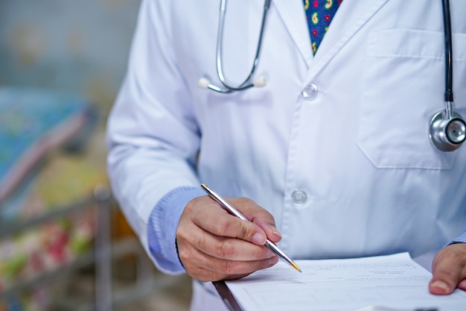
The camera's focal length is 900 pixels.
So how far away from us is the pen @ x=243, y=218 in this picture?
84.5 centimeters
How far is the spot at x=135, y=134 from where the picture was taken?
110.0 centimeters
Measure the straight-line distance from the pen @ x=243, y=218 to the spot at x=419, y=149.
20.9 centimeters
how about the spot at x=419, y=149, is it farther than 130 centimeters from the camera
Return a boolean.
false
